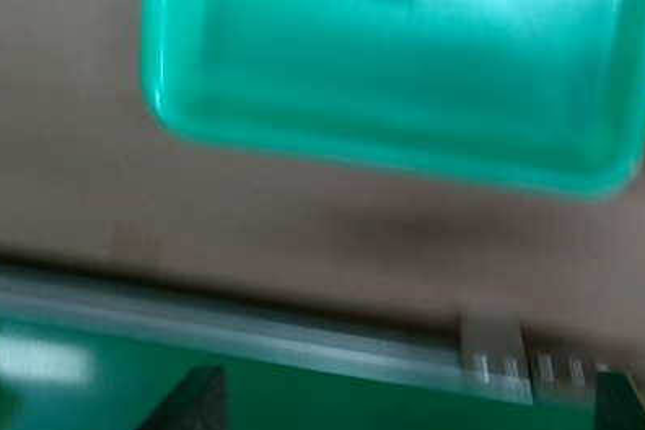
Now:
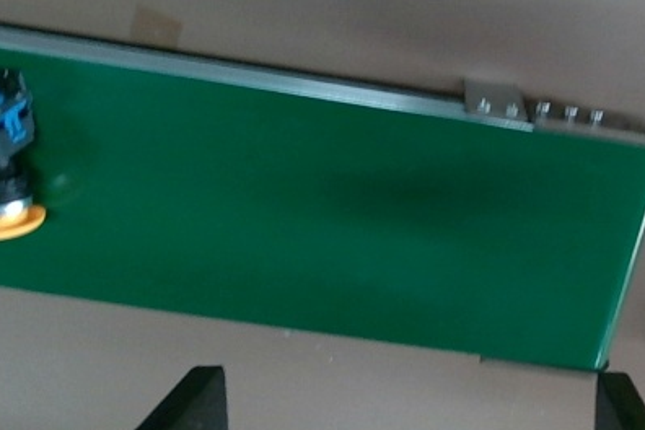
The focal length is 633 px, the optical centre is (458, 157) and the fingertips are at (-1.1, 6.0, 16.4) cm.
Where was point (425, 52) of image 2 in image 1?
[418, 283]
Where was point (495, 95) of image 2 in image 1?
[494, 337]
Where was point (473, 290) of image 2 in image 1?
out of view
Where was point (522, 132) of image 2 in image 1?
[523, 406]
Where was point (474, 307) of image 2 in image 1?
out of view
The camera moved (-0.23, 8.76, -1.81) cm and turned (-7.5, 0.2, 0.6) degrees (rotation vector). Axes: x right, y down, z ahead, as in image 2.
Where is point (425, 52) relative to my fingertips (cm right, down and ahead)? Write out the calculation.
Same point in image 1: (418, 283)
Lens distortion: small
Corrected for the turn = (418, 283) rotated by (7.5, -0.2, -0.6) degrees = (417, 199)
Parallax in y = 199 - 52 = 147 px
Pixels from centre = 199 - 157 = 42 px
Depth = (focal length * move down - pixels from centre * move ahead) / parallax = (633 * 8.76 - 42 * (-1.81)) / 147 = (5545.08 - (-76.02)) / 147 = 5621.1 / 147 = 38.2 cm
Right of the camera = (x - centre x) * depth / focal length = (425 - 458) * 38.2 / 633 = -2.0 cm
Down from the camera = (y - centre y) * depth / focal length = (52 - 157) * 38.2 / 633 = -6.3 cm
From the fingertips = (right, down, depth) - fingertips = (-2.0, -6.3, 38.2) - (-1.1, 6.0, 16.4) = (-0.9, -12.3, 21.8) cm
Between the fingers? no
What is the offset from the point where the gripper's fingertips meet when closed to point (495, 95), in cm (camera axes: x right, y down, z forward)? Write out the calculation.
Same point in image 1: (494, 337)
Lens distortion: small
Corrected for the turn = (494, 337) rotated by (7.5, -0.2, -0.6) degrees = (492, 250)
Parallax in y = 250 - 95 = 155 px
Pixels from centre = 250 - 157 = 93 px
Depth = (focal length * move down - pixels from centre * move ahead) / parallax = (633 * 8.76 - 93 * (-1.81)) / 155 = (5545.08 - (-168.33)) / 155 = 5713.41 / 155 = 36.9 cm
Right of the camera = (x - centre x) * depth / focal length = (495 - 458) * 36.9 / 633 = 2.2 cm
Down from the camera = (y - centre y) * depth / focal length = (95 - 157) * 36.9 / 633 = -3.6 cm
From the fingertips = (right, down, depth) - fingertips = (2.2, -3.6, 36.9) - (-1.1, 6.0, 16.4) = (3.3, -9.6, 20.5) cm
Between the fingers? no
